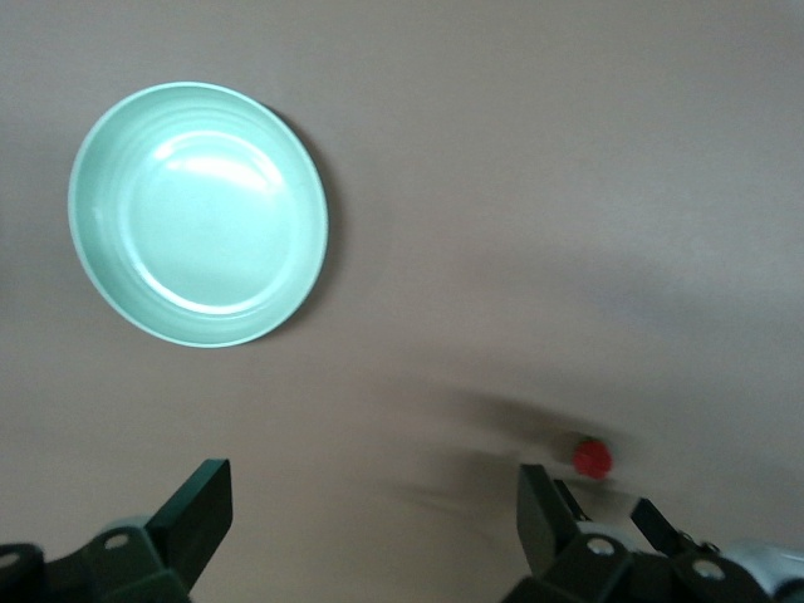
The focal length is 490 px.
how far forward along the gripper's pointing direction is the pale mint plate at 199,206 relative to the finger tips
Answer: Something like 23.0 centimetres.
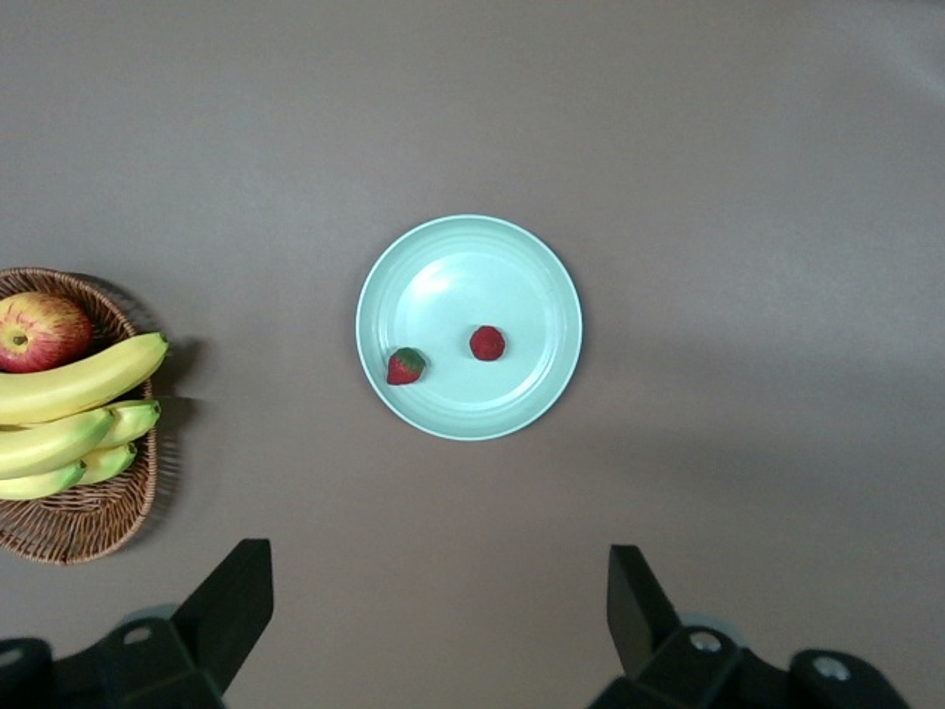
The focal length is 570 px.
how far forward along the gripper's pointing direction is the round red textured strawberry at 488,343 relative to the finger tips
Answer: Something like 34.5 centimetres.
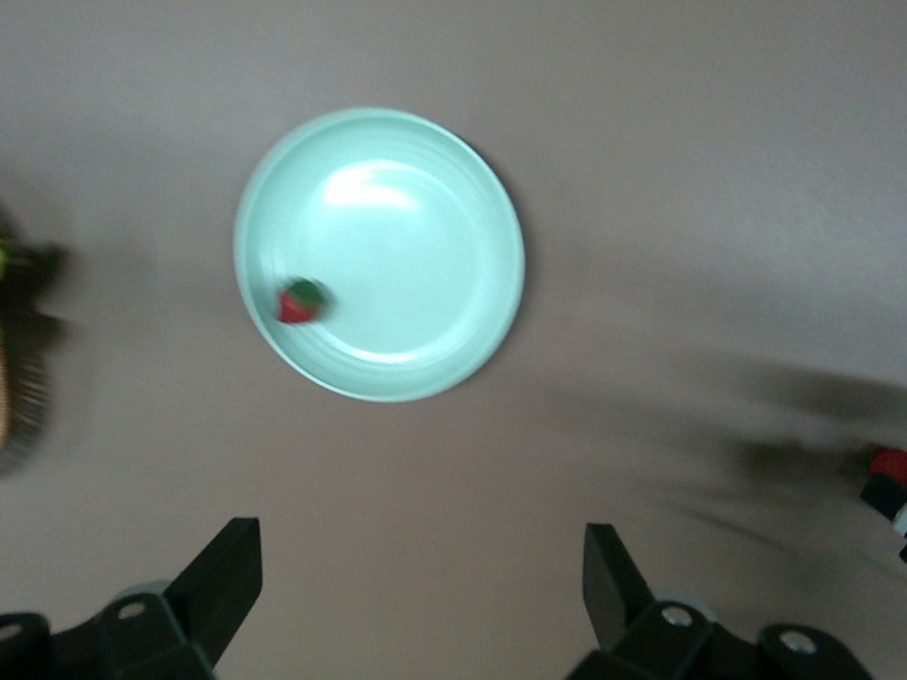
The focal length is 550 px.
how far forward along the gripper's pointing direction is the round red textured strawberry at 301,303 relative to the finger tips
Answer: Something like 22.7 centimetres.
